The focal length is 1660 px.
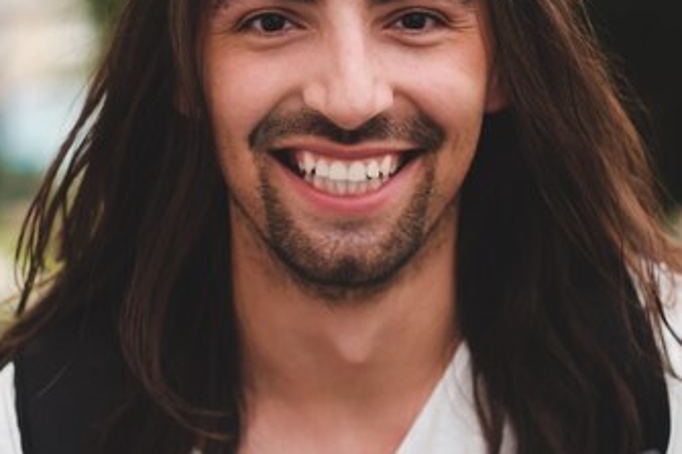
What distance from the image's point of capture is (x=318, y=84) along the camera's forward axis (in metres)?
2.07

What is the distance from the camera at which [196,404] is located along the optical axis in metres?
2.21

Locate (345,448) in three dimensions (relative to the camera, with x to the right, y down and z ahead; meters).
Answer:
(0.01, 0.29, 2.17)

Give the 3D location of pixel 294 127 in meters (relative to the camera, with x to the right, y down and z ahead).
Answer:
(-0.06, -0.13, 2.09)

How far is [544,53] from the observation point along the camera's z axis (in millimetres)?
2258

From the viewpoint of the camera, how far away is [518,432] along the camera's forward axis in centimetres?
209

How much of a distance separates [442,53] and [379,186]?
19 centimetres

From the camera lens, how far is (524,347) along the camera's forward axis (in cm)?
221

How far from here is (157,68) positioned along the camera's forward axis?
2.31 meters

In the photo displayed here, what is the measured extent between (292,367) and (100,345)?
0.26 meters

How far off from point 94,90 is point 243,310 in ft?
1.31

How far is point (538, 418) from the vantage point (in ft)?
6.92

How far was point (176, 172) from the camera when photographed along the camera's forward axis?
2.35 m

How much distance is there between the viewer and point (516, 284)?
227 centimetres

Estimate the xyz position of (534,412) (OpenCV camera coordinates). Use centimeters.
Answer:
(25, 24, 212)

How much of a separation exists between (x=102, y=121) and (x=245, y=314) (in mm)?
345

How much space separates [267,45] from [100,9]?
915 centimetres

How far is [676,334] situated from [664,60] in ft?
29.0
